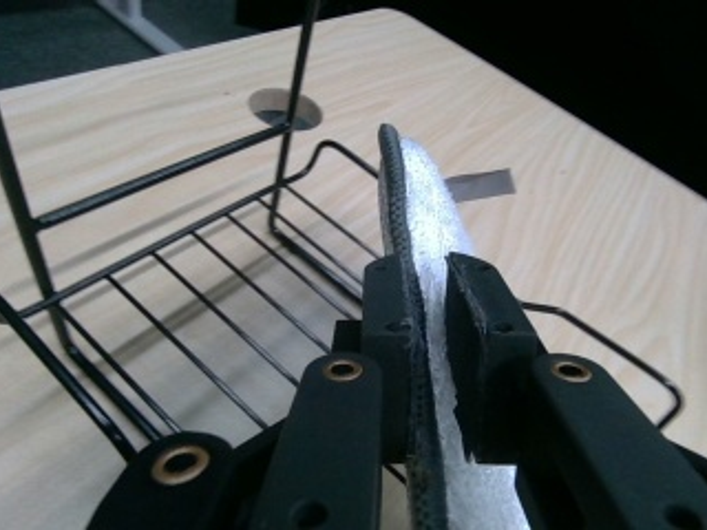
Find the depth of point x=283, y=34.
398 millimeters

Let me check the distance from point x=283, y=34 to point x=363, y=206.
205 millimeters

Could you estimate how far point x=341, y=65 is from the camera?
391 millimeters

